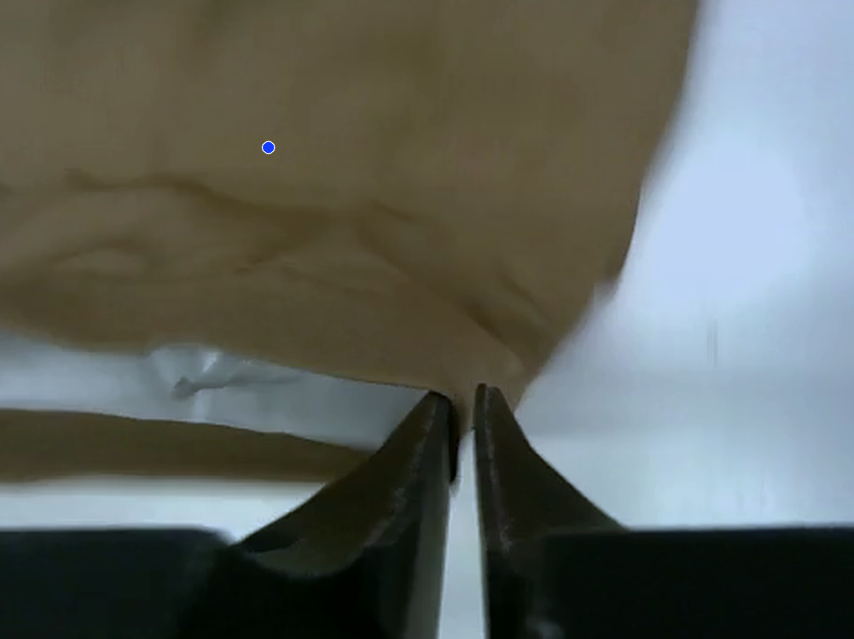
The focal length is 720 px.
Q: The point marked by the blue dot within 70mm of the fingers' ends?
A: Nope.
